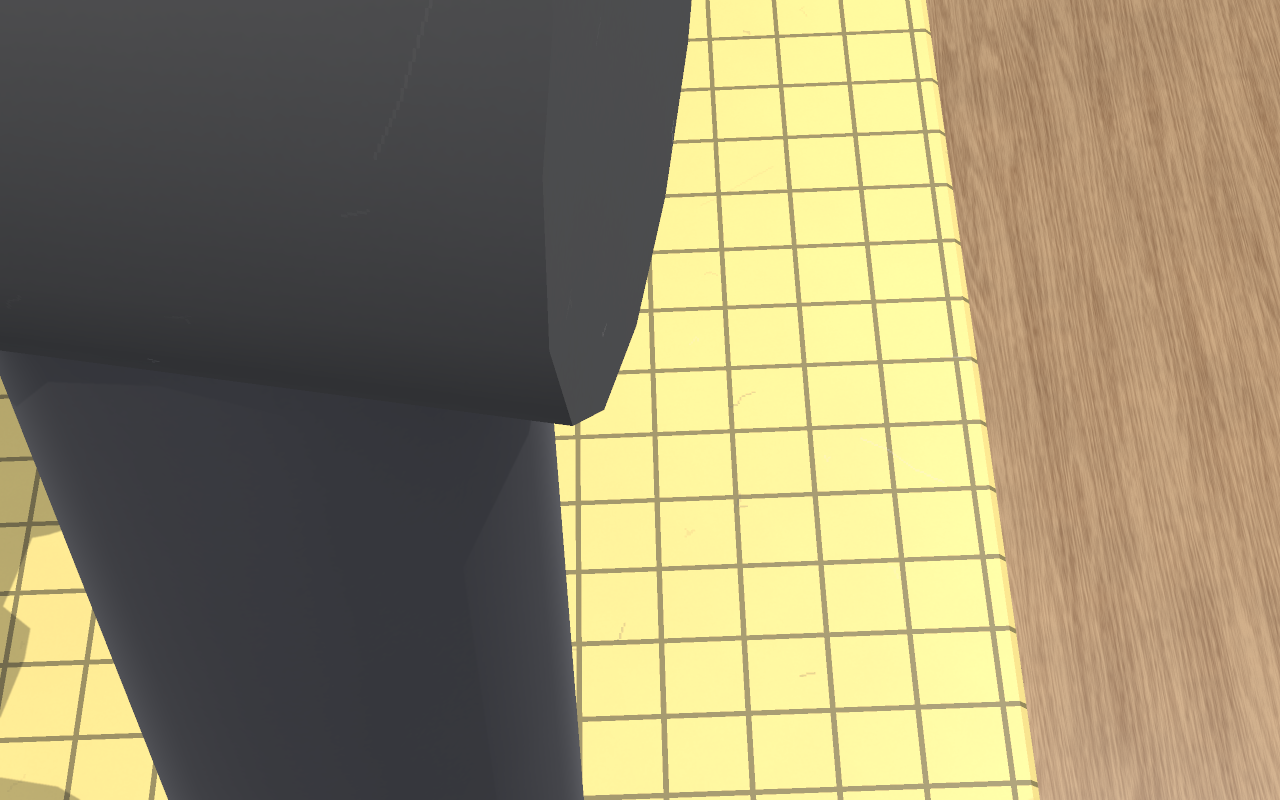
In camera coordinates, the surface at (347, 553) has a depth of 8.8 in.
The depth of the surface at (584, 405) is 7.6 in.
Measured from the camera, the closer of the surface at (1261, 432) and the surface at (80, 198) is the surface at (80, 198).
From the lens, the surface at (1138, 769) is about 56.1 in away.
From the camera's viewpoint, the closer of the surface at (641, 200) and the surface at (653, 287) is the surface at (641, 200).
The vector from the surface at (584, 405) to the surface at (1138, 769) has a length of 51.5 in.
